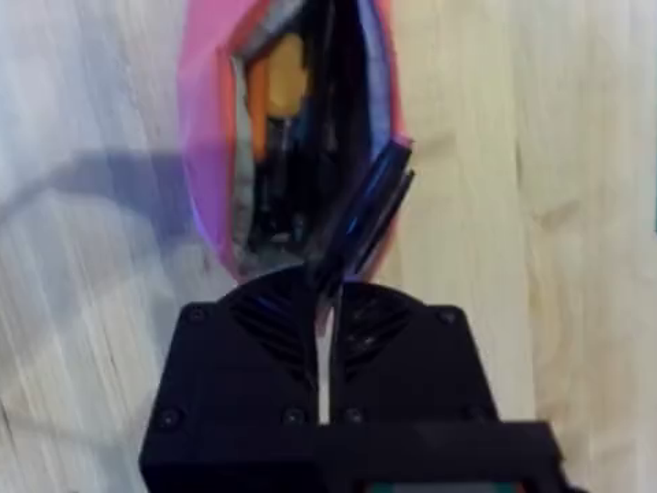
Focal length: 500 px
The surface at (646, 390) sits 40.5 cm from the camera.
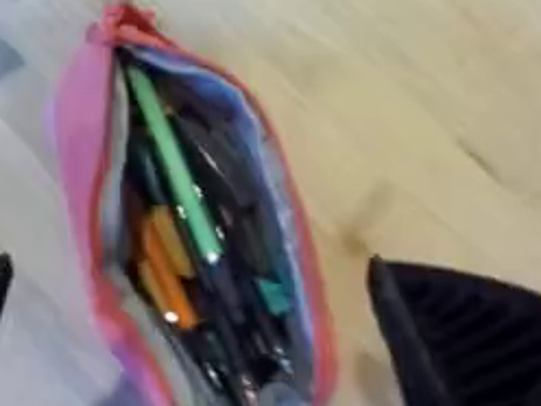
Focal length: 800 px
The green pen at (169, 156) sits 38.7 cm from the camera.
